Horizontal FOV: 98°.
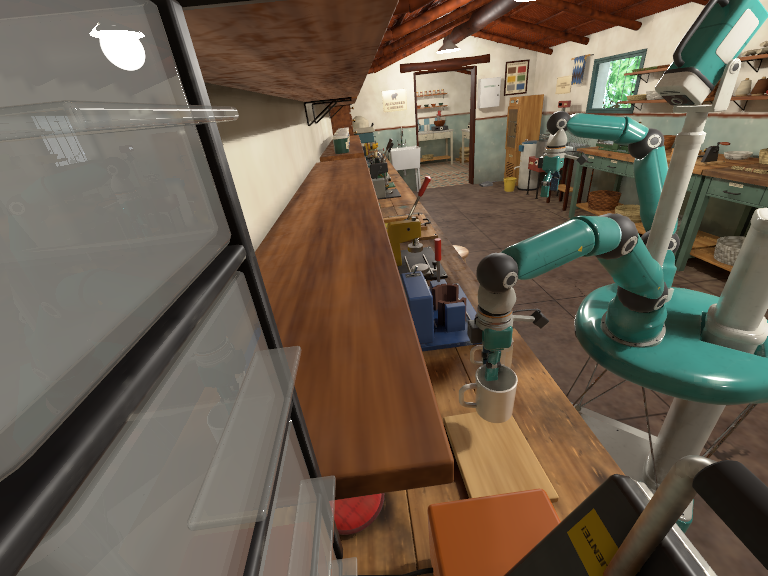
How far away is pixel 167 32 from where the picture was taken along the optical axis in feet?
0.293

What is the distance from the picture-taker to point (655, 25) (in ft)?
11.954

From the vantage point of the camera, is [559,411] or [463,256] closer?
[559,411]

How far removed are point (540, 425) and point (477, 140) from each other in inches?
264.97

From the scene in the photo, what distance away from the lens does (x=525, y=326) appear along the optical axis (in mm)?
2555

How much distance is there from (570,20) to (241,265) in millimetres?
5876

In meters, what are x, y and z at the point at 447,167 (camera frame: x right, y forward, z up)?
(1.688, 8.949, 3.204)

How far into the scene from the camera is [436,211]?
17.908ft

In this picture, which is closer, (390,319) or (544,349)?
(390,319)

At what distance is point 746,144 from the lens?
2934 millimetres

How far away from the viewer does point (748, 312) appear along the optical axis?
0.885 m

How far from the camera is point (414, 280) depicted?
1068 millimetres

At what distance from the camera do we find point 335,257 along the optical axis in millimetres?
533

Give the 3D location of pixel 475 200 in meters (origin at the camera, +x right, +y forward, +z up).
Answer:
(1.581, 5.816, 1.512)

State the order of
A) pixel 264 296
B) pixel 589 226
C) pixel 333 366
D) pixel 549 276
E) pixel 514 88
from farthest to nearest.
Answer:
pixel 514 88 > pixel 549 276 > pixel 589 226 > pixel 333 366 > pixel 264 296

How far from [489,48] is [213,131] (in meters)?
7.315

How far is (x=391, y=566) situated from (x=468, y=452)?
0.255 m

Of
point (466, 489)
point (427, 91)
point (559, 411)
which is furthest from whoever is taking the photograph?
point (427, 91)

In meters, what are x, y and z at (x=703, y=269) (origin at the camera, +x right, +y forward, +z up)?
(2.889, 3.043, 0.167)

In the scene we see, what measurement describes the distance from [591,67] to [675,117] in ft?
5.586

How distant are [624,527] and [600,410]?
1.904 metres

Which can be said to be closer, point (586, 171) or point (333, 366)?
point (333, 366)

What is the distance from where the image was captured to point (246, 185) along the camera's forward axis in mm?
600
